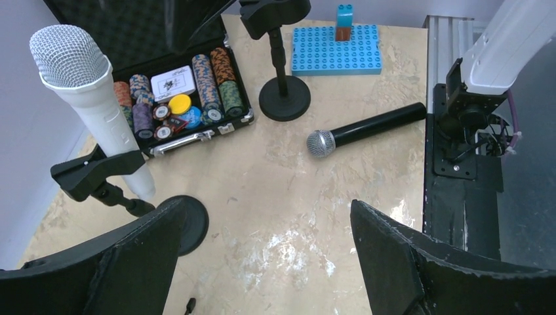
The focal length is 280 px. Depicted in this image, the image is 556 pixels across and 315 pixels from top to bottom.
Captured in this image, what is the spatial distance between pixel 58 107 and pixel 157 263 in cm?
63.9

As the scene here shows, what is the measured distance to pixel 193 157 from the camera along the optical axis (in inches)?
22.37

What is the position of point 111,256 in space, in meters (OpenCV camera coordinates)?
(-0.050, 0.028, 0.082)

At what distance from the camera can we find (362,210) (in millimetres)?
127

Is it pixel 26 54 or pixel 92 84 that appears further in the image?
pixel 26 54

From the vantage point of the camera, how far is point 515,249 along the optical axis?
17.05 inches

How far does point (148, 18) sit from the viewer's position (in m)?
0.58

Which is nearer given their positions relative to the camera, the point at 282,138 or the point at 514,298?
the point at 514,298

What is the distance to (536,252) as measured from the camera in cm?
42.8

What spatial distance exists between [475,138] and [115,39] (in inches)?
28.98

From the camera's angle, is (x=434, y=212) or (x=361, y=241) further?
(x=434, y=212)

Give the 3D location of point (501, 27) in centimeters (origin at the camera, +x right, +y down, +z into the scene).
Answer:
(25.8, -15.6, 32.7)

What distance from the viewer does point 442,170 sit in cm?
49.6

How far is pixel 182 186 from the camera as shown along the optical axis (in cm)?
54.5

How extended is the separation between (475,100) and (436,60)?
229 millimetres

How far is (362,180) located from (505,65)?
263mm

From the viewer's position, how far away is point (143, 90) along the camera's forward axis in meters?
0.60
